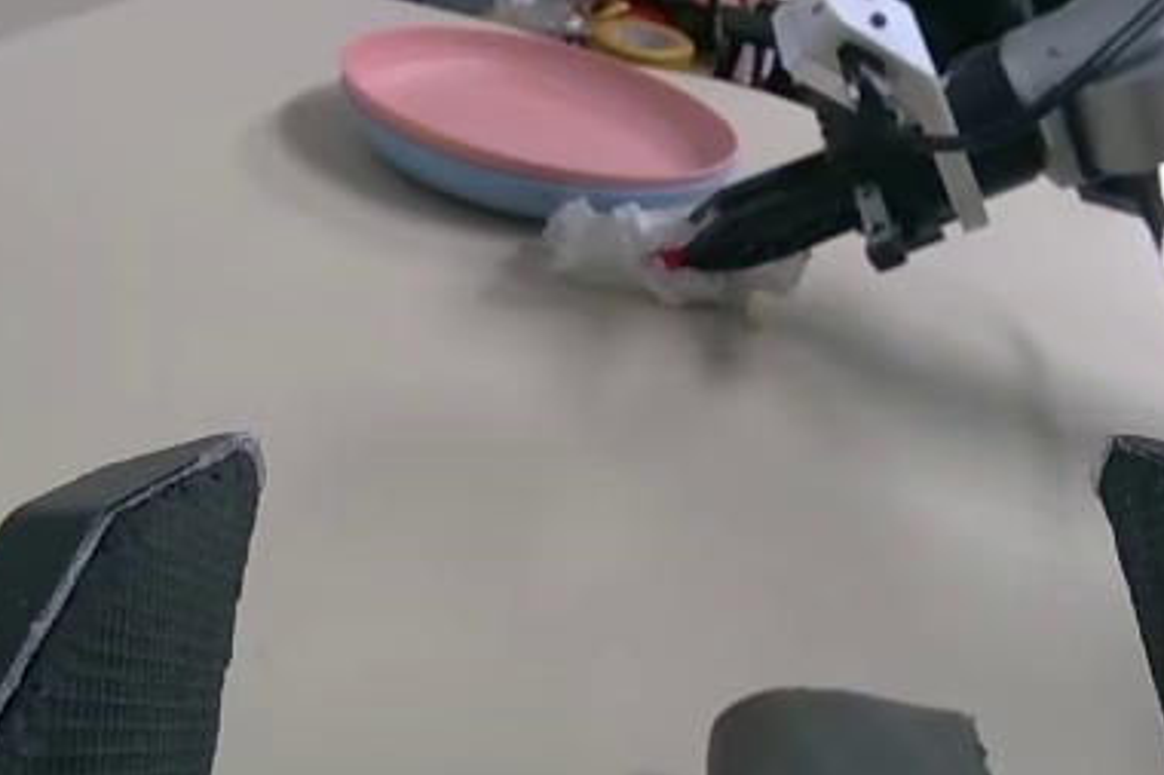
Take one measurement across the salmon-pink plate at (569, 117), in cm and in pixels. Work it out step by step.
Physical size ≈ 19.4 cm
Edge pixels: (344, 58), (732, 160)
Apparent size = √((732 − 344)² + (160 − 58)²) = 401 px
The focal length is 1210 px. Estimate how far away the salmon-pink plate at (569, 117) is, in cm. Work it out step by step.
Depth = focal length × physical size / apparent size = 1210 × 19.4 / 401 = 58.5 cm
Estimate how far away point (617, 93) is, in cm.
66.0
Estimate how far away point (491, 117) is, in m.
0.61
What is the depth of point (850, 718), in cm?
25.2
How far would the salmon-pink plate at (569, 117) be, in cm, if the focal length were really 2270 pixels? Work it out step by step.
Depth = focal length × physical size / apparent size = 2270 × 19.4 / 401 = 109.8 cm
